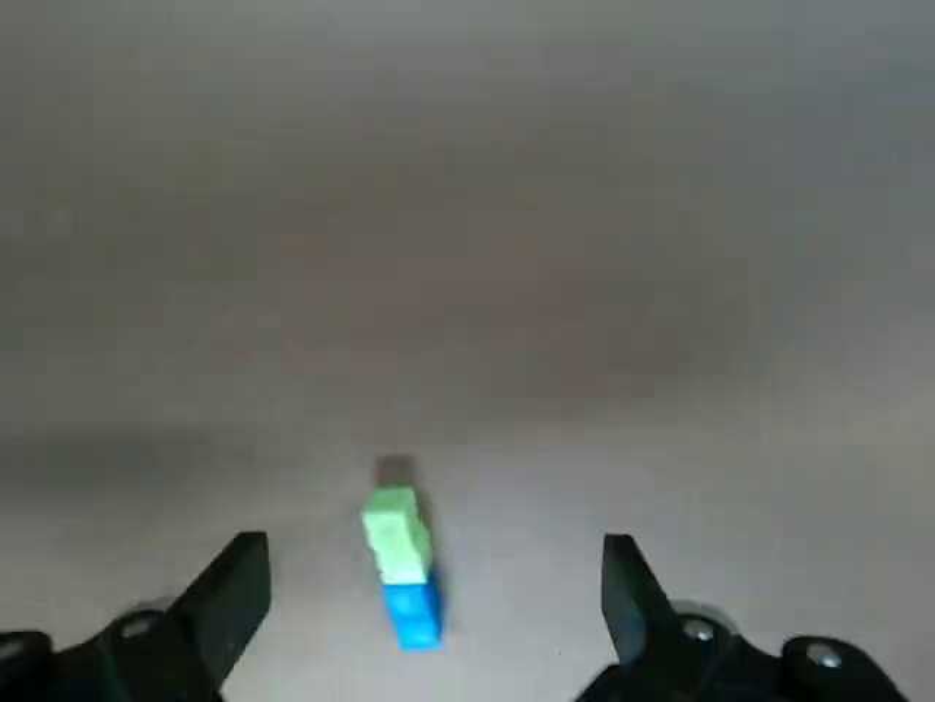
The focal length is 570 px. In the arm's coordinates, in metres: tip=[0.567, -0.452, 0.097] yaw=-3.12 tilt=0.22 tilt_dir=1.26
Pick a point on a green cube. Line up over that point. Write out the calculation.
Green cube: at (396, 524)
Where the gripper would land: (471, 398)
Offset right in the image ≈ -0.032 m
Offset up in the image ≈ -0.054 m
Image right, in the arm's axes = (cos(yaw), sin(yaw)) = (cos(-3.12), sin(-3.12)) = (-1.000, -0.022)
Image up, in the arm's axes = (-sin(yaw), cos(yaw)) = (0.022, -1.000)
Move = offset right × image right + offset up × image up = -0.032 × (-1.000, -0.022) + (-0.054) × (0.022, -1.000) = (0.031, 0.055) m
Target = tip + move = (0.567, -0.452) + (0.031, 0.055) = (0.598, -0.397) m
Distance to move = √(0.031² + 0.055²) = 0.063 m
Lined up to begin with (within 0.02 m)? 0.063 ≥ 0.02, so no
